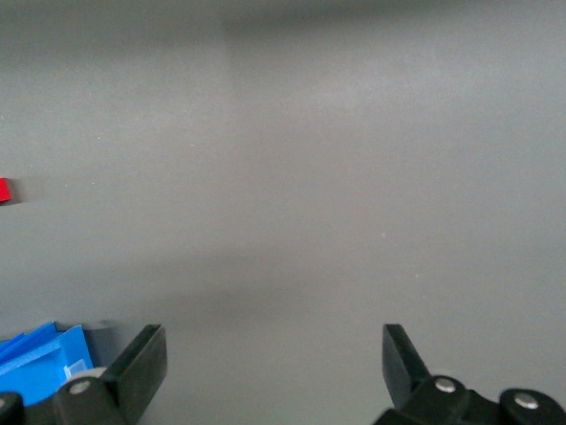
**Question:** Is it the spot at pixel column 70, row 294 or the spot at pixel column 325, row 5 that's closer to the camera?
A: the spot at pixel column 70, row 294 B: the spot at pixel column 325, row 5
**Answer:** B: the spot at pixel column 325, row 5

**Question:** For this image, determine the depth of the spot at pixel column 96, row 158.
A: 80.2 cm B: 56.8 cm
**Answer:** B: 56.8 cm

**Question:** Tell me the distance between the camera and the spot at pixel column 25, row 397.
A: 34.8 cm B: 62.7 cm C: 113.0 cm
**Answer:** B: 62.7 cm

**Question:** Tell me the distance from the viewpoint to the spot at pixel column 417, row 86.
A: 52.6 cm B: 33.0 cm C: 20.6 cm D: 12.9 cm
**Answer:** A: 52.6 cm

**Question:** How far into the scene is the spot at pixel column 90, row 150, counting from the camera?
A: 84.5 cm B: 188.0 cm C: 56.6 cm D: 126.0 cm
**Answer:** C: 56.6 cm

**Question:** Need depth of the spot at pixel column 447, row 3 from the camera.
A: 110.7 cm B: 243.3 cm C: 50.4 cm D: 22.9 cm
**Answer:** C: 50.4 cm

